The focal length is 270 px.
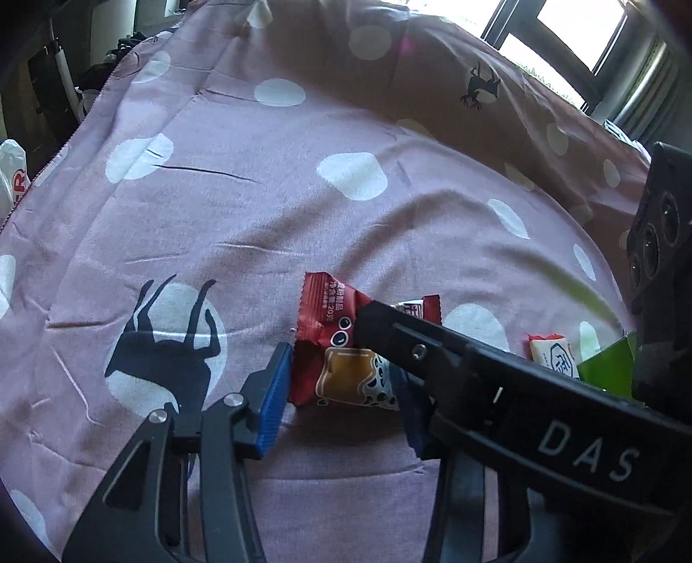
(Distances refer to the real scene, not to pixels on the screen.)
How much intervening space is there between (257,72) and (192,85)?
0.293ft

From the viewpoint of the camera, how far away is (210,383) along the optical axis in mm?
109

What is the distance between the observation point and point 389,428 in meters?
0.12

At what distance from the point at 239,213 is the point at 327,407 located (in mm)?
128

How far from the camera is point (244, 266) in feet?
0.47

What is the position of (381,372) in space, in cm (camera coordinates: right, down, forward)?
(1.5, 3.8, 11.0)

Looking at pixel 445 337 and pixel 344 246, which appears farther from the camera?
pixel 344 246

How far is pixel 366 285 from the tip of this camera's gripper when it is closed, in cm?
4.6

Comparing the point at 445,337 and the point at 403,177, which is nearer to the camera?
the point at 445,337

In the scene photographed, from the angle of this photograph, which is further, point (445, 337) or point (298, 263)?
point (298, 263)

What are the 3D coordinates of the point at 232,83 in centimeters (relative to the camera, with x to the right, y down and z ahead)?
(-14.2, -24.9, 23.7)

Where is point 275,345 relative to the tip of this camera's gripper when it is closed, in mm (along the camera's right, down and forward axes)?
(-35, -4, -3)

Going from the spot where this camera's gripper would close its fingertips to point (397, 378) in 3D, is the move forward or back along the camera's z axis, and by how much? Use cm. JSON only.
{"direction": "back", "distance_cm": 3.3}

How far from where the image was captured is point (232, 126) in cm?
21.1

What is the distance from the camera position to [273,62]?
263 millimetres

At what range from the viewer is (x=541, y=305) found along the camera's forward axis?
0.683ft

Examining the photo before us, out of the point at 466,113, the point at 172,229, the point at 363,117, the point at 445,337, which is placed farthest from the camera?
the point at 466,113

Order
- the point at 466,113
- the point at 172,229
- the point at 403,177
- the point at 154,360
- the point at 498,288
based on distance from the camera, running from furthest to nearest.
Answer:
1. the point at 466,113
2. the point at 403,177
3. the point at 498,288
4. the point at 172,229
5. the point at 154,360

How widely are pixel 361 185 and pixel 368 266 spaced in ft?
0.26

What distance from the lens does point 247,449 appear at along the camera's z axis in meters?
0.06

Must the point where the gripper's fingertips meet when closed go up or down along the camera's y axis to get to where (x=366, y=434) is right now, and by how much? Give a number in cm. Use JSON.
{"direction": "down", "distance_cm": 4.0}

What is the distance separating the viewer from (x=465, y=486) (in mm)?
47

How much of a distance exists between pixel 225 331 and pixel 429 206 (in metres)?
0.19

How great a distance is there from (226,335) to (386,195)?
0.16 m

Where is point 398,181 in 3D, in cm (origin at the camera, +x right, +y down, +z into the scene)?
(4.7, -9.2, 22.5)

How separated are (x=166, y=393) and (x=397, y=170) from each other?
25.1cm

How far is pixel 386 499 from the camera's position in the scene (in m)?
0.10
